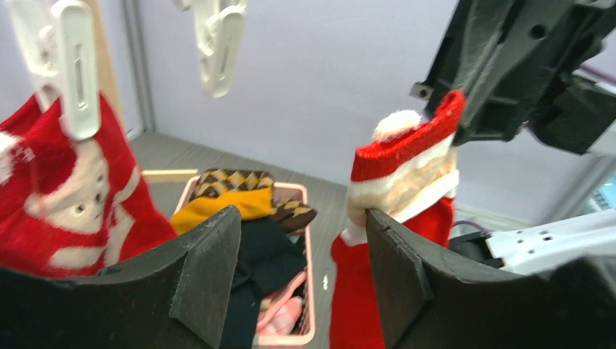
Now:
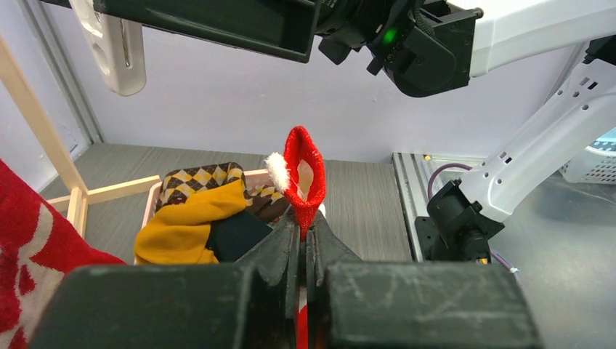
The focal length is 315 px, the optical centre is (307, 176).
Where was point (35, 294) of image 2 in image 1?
[115, 230]
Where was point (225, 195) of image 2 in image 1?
[253, 200]
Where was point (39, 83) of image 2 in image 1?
[117, 71]
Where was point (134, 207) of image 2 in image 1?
[170, 194]
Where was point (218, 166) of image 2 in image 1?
[252, 173]
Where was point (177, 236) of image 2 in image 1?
hidden
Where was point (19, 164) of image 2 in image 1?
hidden
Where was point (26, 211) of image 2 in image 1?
[126, 168]
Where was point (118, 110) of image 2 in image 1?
[175, 106]
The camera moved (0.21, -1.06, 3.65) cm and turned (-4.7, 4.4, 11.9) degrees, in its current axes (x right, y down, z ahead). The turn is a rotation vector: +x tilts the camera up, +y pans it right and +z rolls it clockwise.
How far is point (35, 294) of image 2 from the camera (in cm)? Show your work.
In image 1: (115, 230)
Lens distortion: small
Corrected for the turn = (115, 230) rotated by (4.7, -4.4, -11.9) degrees = (97, 248)
Shift in x = 97 - 35 = 62 px
Pixels from centre = 97 - 307 = -210 px
Depth = (focal length · move right - pixels from centre · move ahead) / shift = (315 · 0.21 - (-210) · 3.65) / 62 = (66.15 - (-766.5)) / 62 = 832.65 / 62 = 13.4 cm
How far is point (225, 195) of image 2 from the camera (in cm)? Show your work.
In image 1: (253, 200)
Lens distortion: small
Corrected for the turn = (253, 200) rotated by (4.7, -4.4, -11.9) degrees = (232, 188)
Shift in x = 232 - 225 = 7 px, too small to triangulate
Estimated depth ≈ 42.6 cm
